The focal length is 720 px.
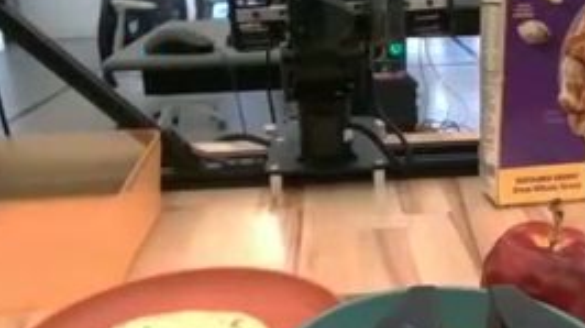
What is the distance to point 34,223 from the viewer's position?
52.3 cm

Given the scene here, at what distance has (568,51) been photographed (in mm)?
620

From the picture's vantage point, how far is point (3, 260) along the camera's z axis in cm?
52.7

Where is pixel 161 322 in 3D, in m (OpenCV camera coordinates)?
(-0.076, 0.095, 0.441)

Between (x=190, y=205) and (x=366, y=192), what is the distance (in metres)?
0.17

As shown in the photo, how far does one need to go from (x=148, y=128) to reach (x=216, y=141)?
204mm

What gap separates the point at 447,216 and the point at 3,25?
459mm

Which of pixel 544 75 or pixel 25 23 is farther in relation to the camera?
pixel 25 23

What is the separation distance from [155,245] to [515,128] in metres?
0.34

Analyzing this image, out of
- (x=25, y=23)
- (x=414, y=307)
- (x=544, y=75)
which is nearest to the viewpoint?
(x=414, y=307)

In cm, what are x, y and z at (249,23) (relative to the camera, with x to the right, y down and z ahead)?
(-3.2, -11.3, 59.7)

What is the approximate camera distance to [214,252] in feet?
2.02

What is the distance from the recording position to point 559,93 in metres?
0.63

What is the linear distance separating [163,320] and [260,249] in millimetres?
178

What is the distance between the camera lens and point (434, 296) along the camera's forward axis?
9.8 cm

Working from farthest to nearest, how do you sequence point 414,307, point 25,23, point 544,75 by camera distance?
point 25,23 > point 544,75 > point 414,307

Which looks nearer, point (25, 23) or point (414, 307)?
point (414, 307)

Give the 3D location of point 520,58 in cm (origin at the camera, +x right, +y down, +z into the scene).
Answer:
(20.3, -9.4, 61.9)

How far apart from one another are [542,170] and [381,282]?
0.721ft

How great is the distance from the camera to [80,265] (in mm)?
536

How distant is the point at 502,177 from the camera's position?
0.65m

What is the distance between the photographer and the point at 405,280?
536mm
